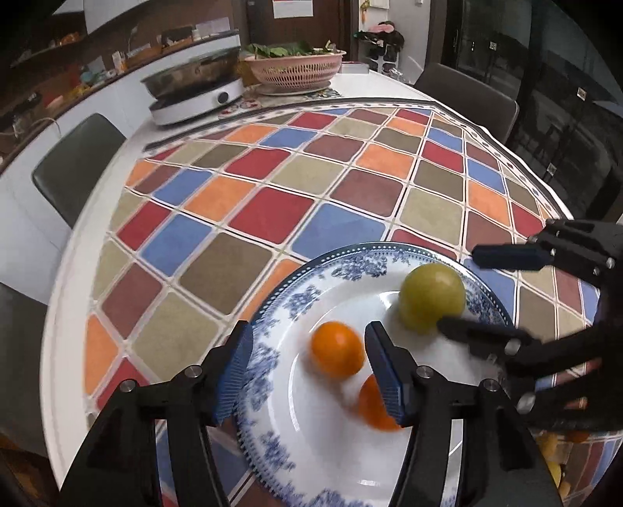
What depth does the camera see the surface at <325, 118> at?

14.4 in

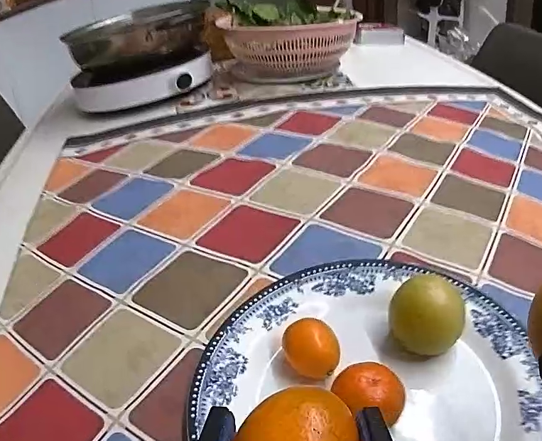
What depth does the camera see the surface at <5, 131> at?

31.0 in

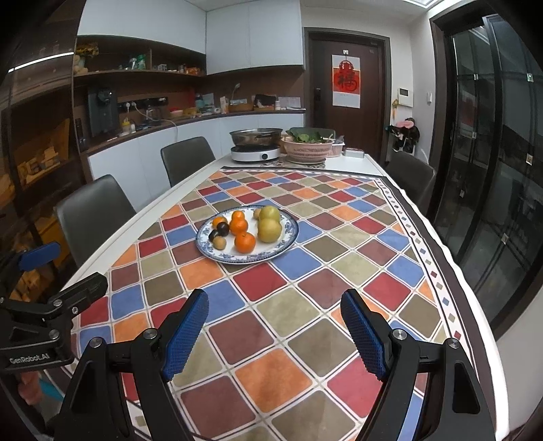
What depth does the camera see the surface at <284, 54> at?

56.9 in

